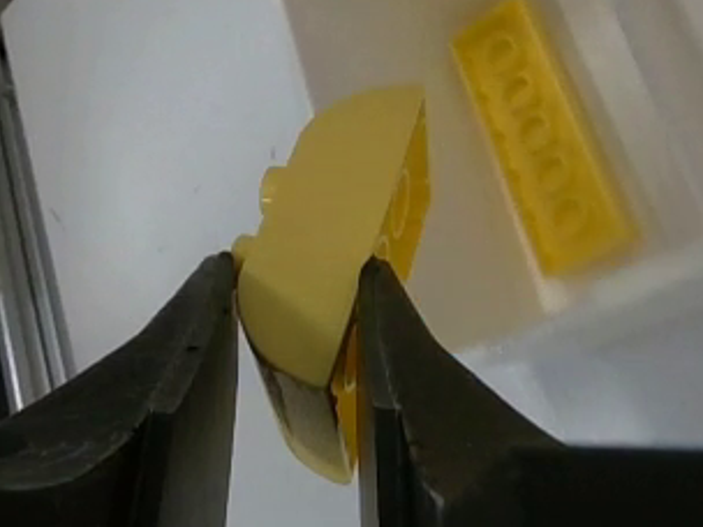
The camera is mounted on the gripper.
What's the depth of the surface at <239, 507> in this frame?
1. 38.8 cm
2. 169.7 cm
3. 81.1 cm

1.

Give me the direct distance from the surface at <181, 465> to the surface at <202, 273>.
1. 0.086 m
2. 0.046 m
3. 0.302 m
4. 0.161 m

2.

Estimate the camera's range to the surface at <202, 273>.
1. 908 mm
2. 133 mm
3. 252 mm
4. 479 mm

2.

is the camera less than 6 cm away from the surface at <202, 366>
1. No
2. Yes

1.

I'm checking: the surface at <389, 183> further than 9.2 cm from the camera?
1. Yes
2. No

1.

